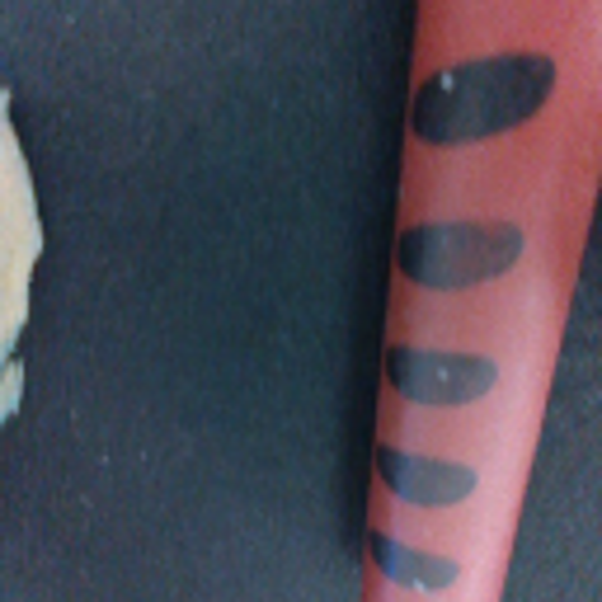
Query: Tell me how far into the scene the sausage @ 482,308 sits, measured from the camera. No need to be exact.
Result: 59 mm
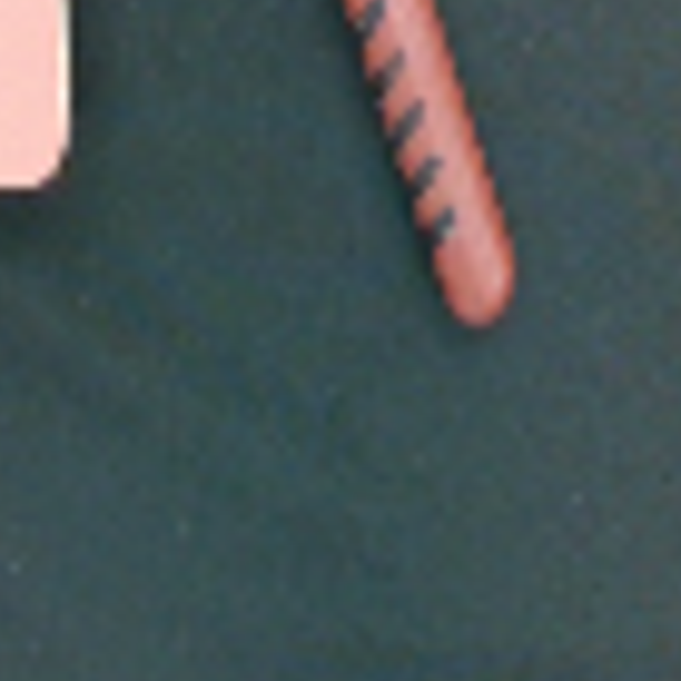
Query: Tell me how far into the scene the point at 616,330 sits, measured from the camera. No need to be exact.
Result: 340 mm
